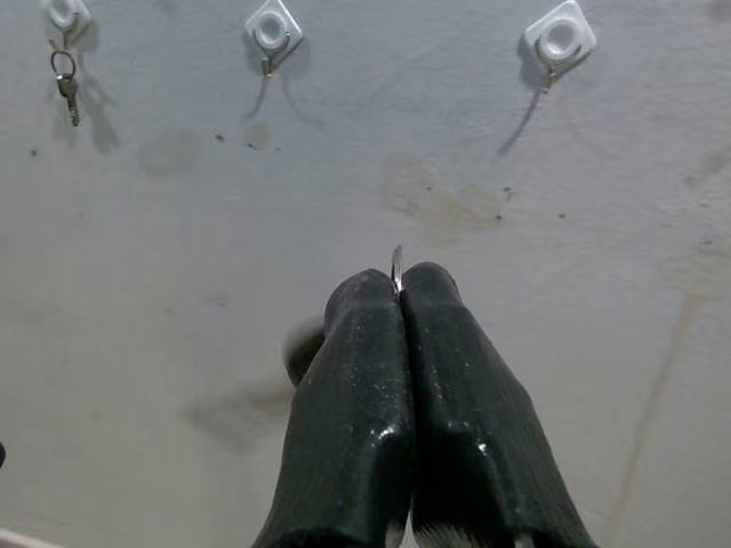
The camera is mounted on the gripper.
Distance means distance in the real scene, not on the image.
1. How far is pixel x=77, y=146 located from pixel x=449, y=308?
55.1 cm
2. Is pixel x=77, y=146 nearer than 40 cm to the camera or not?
Nope
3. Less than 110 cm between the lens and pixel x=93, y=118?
Yep
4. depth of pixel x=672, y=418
44.0 cm
